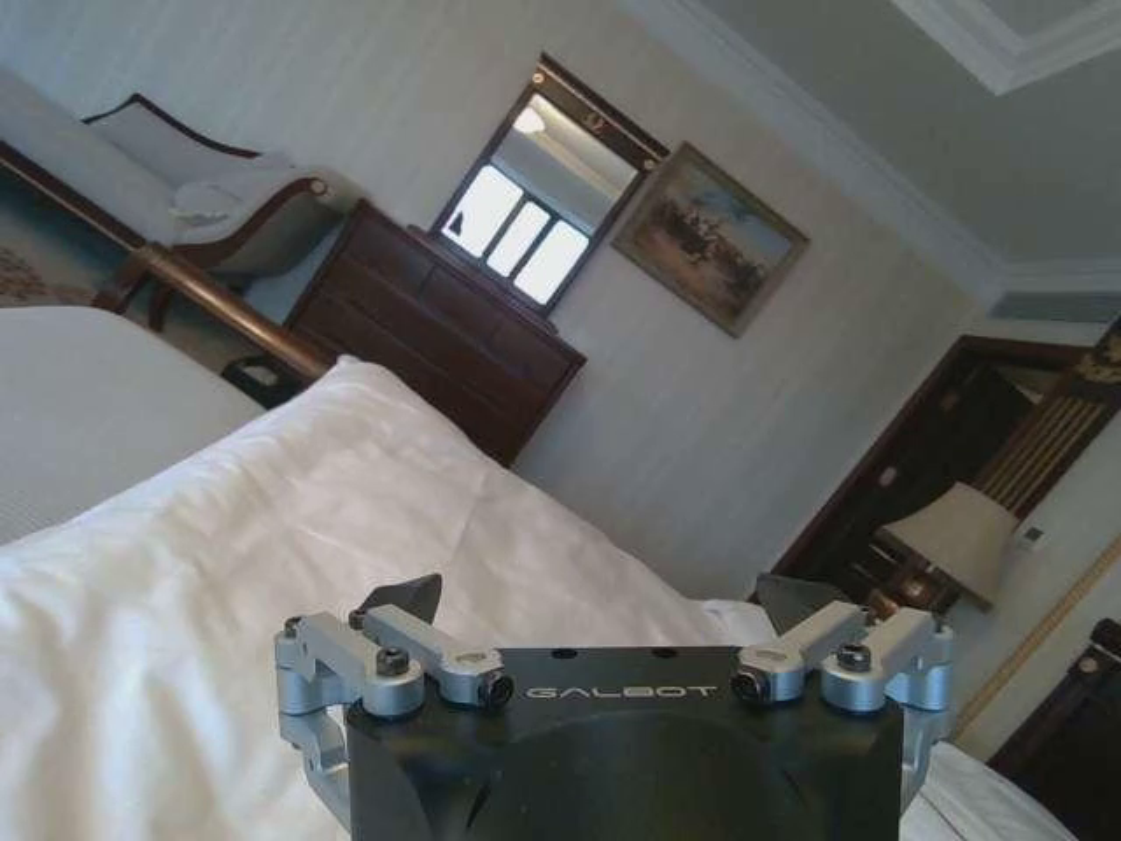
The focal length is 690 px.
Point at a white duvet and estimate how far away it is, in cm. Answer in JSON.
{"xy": [142, 608], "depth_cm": 49.9}
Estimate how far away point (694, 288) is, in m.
3.467
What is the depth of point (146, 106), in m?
3.095
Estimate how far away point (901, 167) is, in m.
3.319
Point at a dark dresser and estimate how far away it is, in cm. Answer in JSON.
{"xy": [391, 302], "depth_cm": 294.3}
